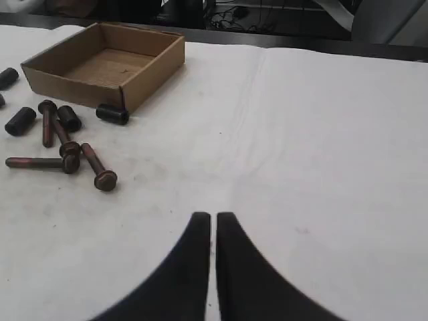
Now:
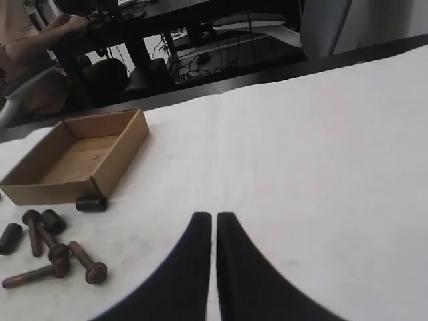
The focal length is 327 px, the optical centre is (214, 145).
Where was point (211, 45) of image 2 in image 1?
[254, 1]
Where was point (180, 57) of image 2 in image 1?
[217, 3]
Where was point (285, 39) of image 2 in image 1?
[337, 18]
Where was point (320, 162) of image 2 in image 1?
[355, 146]
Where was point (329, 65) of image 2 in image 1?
[386, 54]
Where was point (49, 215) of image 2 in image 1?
[67, 111]
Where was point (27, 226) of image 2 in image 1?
[41, 115]
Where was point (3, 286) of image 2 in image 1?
[6, 164]
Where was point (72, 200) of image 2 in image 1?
[93, 105]
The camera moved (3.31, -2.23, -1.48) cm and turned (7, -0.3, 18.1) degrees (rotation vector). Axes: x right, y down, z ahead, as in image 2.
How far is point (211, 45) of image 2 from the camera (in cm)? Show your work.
In image 1: (254, 1)
Lens distortion: small
Without the rotation = (254, 1) rotated by (-7, 0.3, -18.1) degrees = (215, 41)
Shift in x = 215 - 211 = 4 px, too small to triangulate
Estimated depth ~ 277.8 cm
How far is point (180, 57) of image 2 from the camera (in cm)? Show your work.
In image 1: (217, 3)
Lens distortion: small
Without the rotation = (217, 3) rotated by (-7, 0.3, -18.1) degrees = (182, 53)
Shift in y = 53 - 57 = -4 px, too small to triangulate
Estimated depth ~ 275.3 cm
